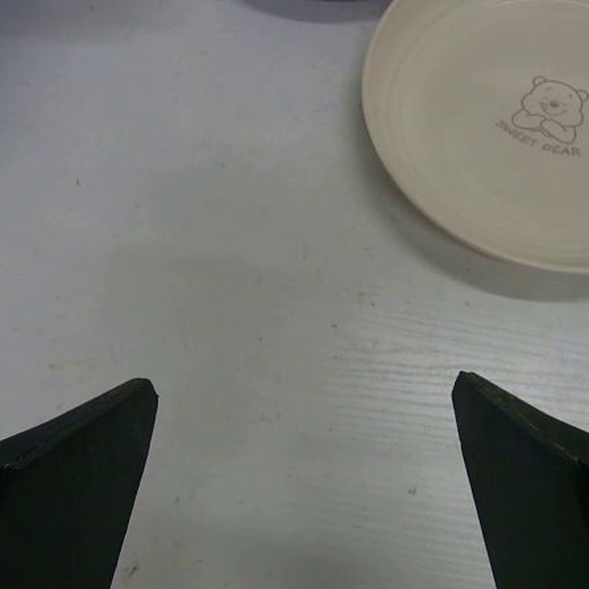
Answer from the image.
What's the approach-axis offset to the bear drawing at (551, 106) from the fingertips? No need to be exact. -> roughly 18 centimeters
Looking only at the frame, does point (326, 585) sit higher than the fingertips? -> no
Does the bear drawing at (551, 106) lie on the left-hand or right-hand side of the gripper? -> right
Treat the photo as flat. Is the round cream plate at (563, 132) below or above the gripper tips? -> above
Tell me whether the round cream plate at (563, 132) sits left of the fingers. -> no
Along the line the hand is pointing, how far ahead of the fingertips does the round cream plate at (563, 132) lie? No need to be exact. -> roughly 17 centimeters
